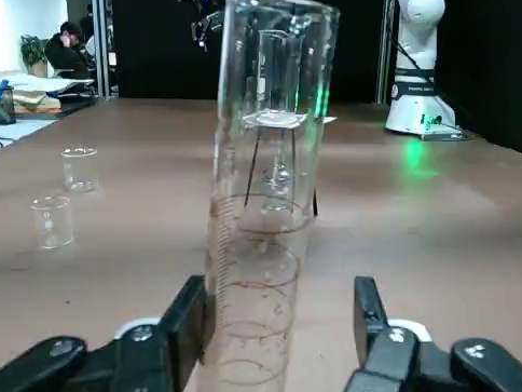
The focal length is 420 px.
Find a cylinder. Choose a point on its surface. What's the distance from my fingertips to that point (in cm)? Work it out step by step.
Where the fingertips would meet: at (283, 293), depth ≈ 15.6 cm
Cylinder: at (278, 40), depth ≈ 11.1 cm
Forward = object depth − fingertip depth = 11.1 − 15.6 = -4.5 cm
Right of the fingertips ≈ 0.1 cm
Down from the fingertips ≈ -8.2 cm
Total distance = √(forward² + right² + down²) = √((-4.5)² + 0.1² + (-8.2)²) = 9.4 cm
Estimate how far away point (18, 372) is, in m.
0.091
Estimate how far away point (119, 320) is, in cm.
35.1
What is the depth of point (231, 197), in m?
0.122
